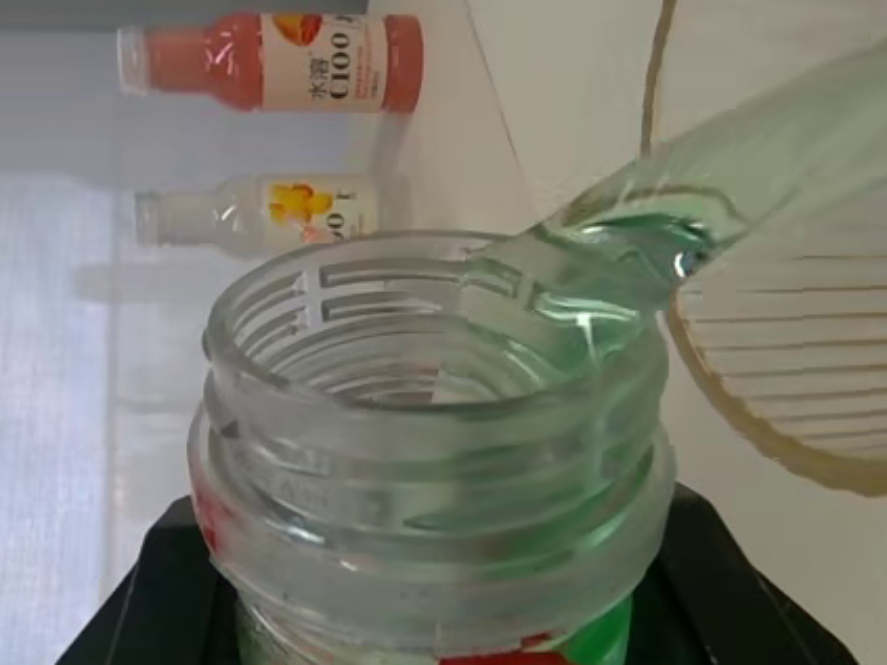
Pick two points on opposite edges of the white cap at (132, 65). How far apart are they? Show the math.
Physical size ≈ 4.0 cm
Opposite edges: (130, 27), (135, 92)
Apparent size = sqrt((135 - 130)^2 + (92 - 27)^2) = 65 px
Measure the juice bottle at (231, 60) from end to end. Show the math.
Physical size ≈ 19.5 cm
Opposite edges: (120, 59), (422, 63)
Apparent size = sqrt((422 - 120)^2 + (63 - 59)^2) = 302 px
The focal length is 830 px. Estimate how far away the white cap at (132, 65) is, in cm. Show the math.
Distance = focal length * physical size / apparent size = 830 * 4.0 / 65 = 51.1 cm
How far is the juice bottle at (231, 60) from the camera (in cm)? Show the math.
Distance = focal length * physical size / apparent size = 830 * 19.5 / 302 = 53.6 cm
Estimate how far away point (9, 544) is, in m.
0.80
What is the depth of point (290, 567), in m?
0.06
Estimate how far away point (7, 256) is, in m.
0.88
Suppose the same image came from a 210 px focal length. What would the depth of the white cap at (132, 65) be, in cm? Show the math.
Distance = focal length * physical size / apparent size = 210 * 4.0 / 65 = 12.9 cm
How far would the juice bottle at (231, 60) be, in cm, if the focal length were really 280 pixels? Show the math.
Distance = focal length * physical size / apparent size = 280 * 19.5 / 302 = 18.1 cm
